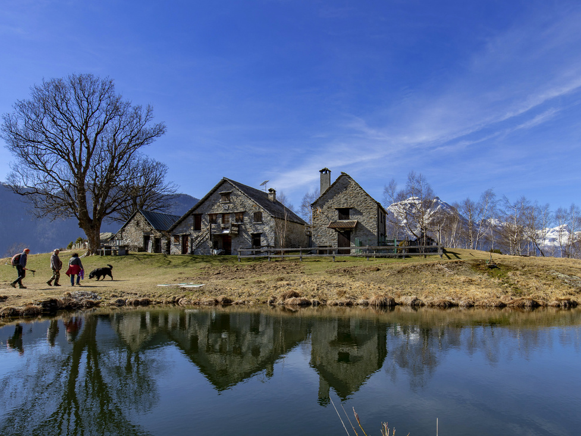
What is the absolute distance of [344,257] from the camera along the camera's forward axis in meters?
35.1

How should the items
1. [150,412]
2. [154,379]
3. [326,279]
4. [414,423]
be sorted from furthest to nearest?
[326,279] → [154,379] → [150,412] → [414,423]

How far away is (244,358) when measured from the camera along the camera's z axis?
11.5 metres

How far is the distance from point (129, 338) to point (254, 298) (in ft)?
32.6

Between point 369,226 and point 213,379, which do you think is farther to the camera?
point 369,226

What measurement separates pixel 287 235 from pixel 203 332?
96.2ft

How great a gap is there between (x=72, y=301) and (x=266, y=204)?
26925 mm

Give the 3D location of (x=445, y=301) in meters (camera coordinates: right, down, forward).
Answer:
(9.10, 4.89, 20.55)

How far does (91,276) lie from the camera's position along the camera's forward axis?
2905cm

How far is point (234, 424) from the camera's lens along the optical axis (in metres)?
6.84

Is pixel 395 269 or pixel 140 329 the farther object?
pixel 395 269

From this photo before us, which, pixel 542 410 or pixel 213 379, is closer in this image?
pixel 542 410

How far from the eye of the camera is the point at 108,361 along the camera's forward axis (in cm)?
1139

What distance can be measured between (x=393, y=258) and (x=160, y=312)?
20786mm

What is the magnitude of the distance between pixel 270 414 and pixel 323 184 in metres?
38.9

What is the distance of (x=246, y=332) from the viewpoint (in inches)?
599

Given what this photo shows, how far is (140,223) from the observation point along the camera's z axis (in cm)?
5099

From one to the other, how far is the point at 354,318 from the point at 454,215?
46.7 metres

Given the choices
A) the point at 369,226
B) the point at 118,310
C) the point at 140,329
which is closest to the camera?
the point at 140,329

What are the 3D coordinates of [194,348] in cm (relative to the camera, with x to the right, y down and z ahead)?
(-314, 443, 1276)

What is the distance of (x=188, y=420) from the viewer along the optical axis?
7191 millimetres

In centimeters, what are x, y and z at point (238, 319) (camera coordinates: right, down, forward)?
(-242, 495, 1826)

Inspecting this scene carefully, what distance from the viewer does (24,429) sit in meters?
7.14
